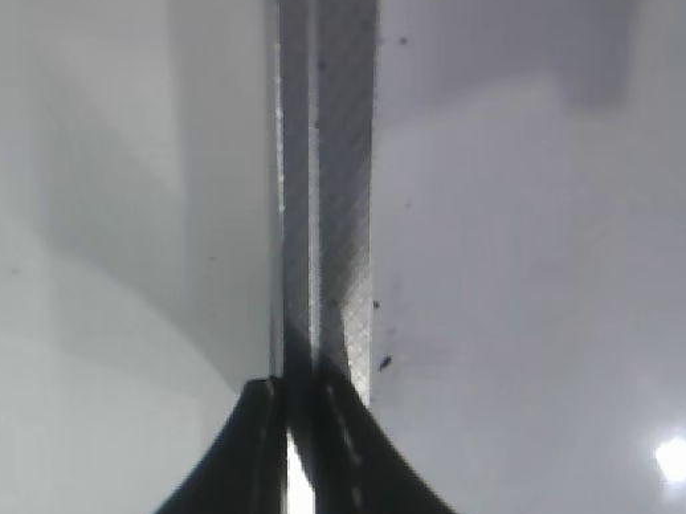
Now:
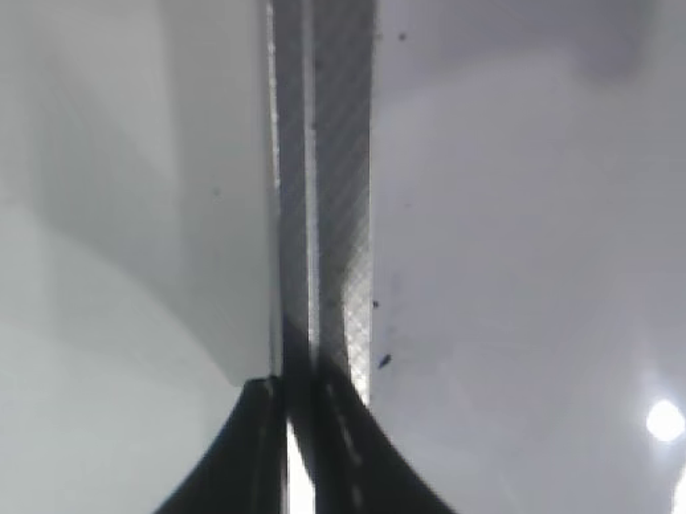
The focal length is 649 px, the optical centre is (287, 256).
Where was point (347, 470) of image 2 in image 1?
on the gripper
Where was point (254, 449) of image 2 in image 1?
on the gripper
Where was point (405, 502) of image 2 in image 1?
on the gripper
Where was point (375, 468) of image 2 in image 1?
on the gripper
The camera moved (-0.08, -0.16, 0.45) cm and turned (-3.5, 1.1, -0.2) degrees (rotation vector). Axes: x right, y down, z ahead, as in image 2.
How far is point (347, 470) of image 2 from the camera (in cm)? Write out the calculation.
Same point in image 1: it moves with the camera, so can't triangulate
Depth ≈ 8.6 cm
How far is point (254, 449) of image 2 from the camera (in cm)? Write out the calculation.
Same point in image 1: it moves with the camera, so can't triangulate
Depth ≈ 9.1 cm
